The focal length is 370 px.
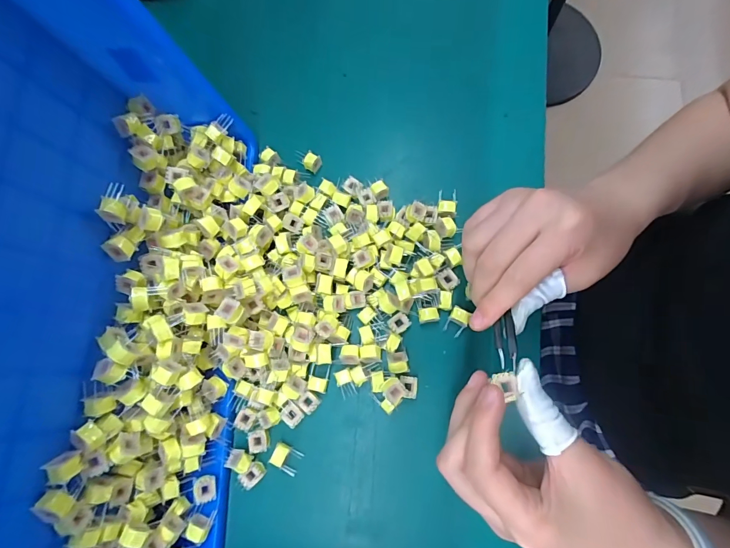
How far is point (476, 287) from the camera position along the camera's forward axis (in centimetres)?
24.8

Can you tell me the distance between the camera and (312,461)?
295 mm

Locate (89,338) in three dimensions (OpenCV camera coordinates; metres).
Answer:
(-0.181, 0.043, 0.245)

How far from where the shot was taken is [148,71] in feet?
0.871

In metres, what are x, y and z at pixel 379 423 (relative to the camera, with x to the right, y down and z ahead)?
(0.011, 0.119, 0.297)

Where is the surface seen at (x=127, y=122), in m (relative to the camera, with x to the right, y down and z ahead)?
(-0.169, -0.108, 0.265)

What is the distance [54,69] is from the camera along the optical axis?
235 millimetres

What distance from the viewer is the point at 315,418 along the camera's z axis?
0.980 feet

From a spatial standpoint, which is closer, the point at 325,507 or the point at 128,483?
the point at 128,483

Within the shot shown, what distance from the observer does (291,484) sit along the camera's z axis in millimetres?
289

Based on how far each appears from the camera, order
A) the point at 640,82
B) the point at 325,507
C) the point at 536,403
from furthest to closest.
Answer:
the point at 640,82 → the point at 325,507 → the point at 536,403

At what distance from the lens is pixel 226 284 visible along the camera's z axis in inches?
11.39

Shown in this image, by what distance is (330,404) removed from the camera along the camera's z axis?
30.0cm

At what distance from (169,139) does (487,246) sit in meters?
0.261

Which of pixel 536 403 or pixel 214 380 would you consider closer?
pixel 536 403

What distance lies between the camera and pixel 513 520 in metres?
0.189

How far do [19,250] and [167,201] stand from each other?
4.32 inches

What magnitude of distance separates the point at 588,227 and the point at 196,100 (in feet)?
0.977

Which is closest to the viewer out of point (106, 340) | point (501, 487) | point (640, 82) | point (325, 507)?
point (501, 487)

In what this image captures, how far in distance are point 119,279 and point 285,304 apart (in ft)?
0.385

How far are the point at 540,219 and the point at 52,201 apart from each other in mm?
297

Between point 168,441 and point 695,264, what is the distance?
42.4 cm

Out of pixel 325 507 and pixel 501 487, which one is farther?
pixel 325 507
